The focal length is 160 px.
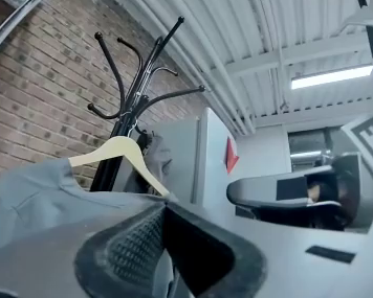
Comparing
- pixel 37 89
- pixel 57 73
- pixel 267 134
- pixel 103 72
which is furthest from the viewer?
pixel 267 134

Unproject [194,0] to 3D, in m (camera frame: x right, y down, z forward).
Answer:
(0.137, -1.505, 1.204)

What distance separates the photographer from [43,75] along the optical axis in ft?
1.79

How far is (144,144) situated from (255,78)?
8.163ft

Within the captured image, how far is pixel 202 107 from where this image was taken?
2192 mm

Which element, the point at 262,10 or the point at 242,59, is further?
the point at 242,59

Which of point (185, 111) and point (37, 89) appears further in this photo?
point (185, 111)

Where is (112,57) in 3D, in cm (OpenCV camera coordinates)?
(-51.7, -65.3, 92.1)

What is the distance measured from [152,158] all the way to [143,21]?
56.82 inches

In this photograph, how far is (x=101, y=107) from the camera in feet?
2.83

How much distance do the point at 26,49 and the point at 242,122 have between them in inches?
125.32

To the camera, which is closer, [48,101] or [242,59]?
[48,101]

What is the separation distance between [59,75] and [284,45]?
2422mm

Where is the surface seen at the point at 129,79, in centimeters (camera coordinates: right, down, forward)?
(-42.5, -51.9, 105.9)

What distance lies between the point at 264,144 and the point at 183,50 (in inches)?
105.15

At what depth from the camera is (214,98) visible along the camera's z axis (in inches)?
90.65

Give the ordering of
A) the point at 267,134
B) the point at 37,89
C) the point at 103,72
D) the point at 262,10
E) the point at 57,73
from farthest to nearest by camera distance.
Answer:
the point at 267,134
the point at 262,10
the point at 103,72
the point at 57,73
the point at 37,89

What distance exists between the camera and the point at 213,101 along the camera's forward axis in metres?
2.42

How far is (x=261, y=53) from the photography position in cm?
183.2

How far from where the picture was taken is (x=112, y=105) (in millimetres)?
937

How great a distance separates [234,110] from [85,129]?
2370mm

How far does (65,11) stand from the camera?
1.877 ft

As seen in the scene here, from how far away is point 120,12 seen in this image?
3.113 feet
